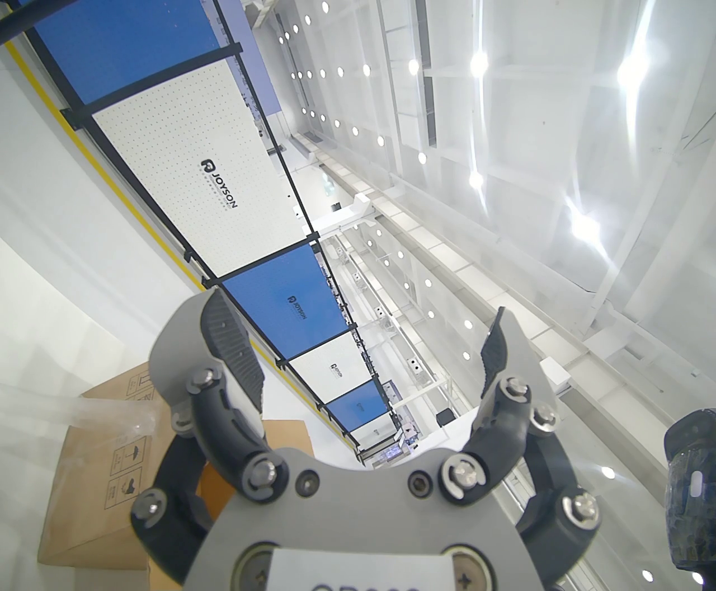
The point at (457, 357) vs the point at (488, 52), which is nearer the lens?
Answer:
point at (488, 52)
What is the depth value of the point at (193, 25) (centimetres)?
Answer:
143
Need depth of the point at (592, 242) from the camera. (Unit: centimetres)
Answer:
434
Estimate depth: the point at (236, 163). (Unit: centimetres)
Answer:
201
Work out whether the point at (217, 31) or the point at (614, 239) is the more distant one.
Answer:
point at (614, 239)
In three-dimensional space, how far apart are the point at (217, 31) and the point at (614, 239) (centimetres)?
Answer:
553
